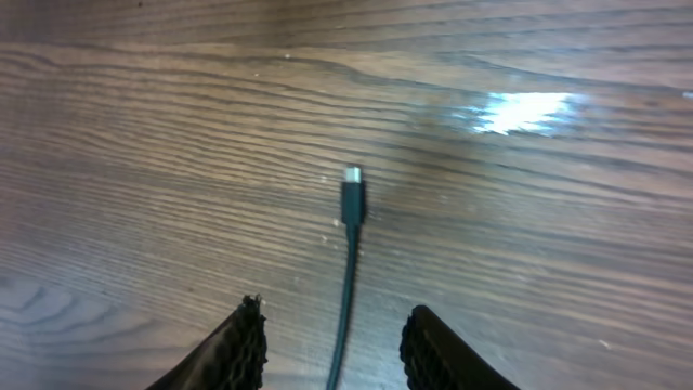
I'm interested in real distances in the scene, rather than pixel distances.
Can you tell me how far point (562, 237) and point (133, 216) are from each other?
22.8 cm

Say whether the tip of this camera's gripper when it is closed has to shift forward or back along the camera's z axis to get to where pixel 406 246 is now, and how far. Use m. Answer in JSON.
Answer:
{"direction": "forward", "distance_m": 0.072}

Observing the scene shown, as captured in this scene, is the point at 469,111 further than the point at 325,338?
No

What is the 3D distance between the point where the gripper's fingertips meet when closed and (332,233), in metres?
0.08

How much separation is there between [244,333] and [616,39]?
0.17 metres

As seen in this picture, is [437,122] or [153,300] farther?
[153,300]

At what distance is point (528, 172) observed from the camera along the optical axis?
0.493ft

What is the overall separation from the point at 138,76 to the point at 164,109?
0.03 m

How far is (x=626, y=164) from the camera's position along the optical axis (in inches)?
5.53

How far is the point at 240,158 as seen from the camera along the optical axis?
0.615ft

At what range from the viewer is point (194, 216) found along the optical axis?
19.8 centimetres

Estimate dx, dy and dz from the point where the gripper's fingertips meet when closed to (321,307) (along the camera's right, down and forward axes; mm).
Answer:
(-11, 24, 86)

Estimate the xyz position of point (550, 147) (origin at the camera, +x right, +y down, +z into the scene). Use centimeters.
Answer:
(8.7, -1.9, 14.7)

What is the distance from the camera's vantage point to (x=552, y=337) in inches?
5.99

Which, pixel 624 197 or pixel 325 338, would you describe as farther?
pixel 325 338

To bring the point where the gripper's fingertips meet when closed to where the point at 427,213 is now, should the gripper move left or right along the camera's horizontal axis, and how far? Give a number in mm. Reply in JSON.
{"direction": "right", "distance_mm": 39}

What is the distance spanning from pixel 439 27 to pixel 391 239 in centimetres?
9.9

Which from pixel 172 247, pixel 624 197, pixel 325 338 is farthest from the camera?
pixel 172 247

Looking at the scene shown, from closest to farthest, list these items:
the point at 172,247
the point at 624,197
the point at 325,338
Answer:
the point at 624,197, the point at 325,338, the point at 172,247

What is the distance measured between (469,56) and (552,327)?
0.12 metres

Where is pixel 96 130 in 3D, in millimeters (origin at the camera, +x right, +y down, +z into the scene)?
(-151, -39, 213)

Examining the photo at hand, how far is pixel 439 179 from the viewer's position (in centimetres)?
16.1

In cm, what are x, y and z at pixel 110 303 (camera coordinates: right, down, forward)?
(-14.7, 7.0, 22.0)

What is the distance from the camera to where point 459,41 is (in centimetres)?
15.4

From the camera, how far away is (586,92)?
0.14 meters

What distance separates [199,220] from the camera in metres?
0.20

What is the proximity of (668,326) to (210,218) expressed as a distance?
0.708 feet
